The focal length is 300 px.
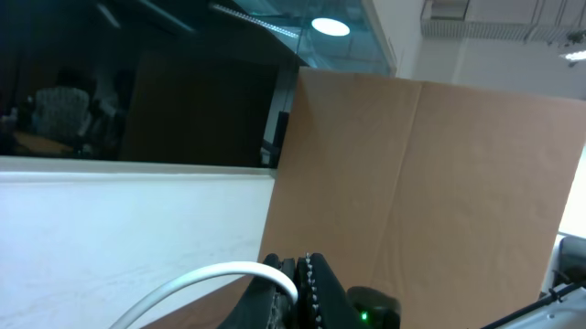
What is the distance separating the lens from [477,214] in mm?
820

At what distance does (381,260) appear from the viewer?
92.5cm

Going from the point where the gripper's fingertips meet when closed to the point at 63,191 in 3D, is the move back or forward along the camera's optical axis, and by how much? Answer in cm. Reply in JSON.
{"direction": "forward", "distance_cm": 37.6}

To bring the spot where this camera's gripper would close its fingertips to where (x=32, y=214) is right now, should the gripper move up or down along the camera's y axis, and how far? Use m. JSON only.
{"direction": "down", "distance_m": 0.040}

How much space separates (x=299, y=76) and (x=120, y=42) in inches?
23.40

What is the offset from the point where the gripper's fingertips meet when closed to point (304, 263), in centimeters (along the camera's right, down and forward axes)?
(0.4, -0.5, -0.8)

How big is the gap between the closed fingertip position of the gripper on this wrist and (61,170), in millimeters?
529

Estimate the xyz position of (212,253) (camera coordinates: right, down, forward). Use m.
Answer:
(-0.237, 0.257, 0.858)

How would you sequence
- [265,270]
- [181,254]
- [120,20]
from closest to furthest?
[265,270] → [120,20] → [181,254]

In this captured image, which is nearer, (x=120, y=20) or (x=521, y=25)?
(x=120, y=20)

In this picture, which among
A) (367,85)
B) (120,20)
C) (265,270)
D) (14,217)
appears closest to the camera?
(265,270)

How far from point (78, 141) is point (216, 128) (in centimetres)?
37.4

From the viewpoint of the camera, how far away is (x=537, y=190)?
764 mm

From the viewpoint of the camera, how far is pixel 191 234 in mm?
760

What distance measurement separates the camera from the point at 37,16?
0.474 meters

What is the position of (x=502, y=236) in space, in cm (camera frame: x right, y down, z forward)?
(55.9, 19.3, 79.5)

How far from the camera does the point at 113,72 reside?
0.589m

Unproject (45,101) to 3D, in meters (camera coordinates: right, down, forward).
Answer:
(-0.423, -0.107, 0.498)

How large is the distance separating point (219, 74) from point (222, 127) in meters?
0.154

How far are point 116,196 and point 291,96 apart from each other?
69.9 centimetres

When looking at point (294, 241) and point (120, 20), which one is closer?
point (120, 20)

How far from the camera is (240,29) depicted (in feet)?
2.879

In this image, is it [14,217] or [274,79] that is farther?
[274,79]

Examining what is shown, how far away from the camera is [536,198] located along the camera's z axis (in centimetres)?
76.6

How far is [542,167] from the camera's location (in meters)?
0.761

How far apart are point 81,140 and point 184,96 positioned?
0.861 ft

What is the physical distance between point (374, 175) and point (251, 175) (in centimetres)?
38.9
